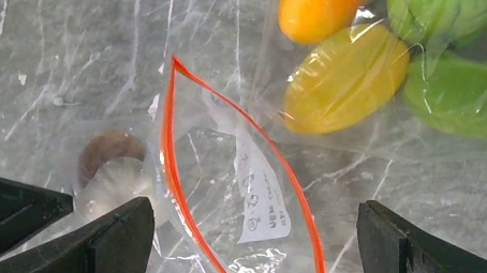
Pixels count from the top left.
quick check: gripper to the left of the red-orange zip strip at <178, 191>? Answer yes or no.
No

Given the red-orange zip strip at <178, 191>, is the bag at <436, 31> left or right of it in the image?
right

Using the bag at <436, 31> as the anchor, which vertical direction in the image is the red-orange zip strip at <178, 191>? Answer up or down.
down

